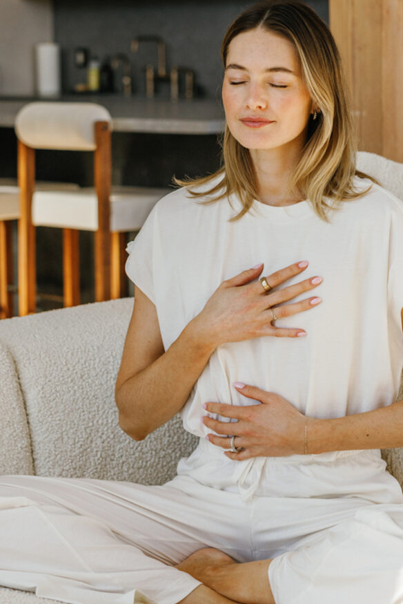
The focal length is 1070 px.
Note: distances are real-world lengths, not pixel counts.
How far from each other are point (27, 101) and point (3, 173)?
2.77ft

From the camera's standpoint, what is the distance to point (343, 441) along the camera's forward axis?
1.50 m

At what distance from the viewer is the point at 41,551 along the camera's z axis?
1449 mm

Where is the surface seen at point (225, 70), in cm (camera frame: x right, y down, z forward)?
(4, -35, 159)

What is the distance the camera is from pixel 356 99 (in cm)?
236

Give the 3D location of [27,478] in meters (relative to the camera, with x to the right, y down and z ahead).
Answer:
(-0.25, 0.26, 1.57)

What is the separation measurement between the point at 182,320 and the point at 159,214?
0.57 ft

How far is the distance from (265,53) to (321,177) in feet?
0.65

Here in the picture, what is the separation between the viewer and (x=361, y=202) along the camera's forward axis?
155 cm

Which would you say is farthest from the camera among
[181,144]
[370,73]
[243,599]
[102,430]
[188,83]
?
[188,83]

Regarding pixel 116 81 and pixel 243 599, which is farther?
pixel 116 81

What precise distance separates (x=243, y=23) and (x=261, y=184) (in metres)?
0.25

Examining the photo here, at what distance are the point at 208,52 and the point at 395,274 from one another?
4.48m

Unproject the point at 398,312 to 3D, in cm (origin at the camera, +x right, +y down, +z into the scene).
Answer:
(28, 2, 152)

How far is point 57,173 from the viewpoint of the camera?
4.99 meters

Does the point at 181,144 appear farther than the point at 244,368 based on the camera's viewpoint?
Yes

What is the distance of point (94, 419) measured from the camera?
6.15 feet

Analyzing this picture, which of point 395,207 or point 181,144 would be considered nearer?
point 395,207

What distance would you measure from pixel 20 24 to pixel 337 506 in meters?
5.24

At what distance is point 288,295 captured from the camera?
1514mm

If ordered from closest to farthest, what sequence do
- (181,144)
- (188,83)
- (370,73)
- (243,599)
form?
(243,599) → (370,73) → (181,144) → (188,83)

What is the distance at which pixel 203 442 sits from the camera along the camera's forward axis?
1.65 metres

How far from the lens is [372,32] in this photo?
230 cm
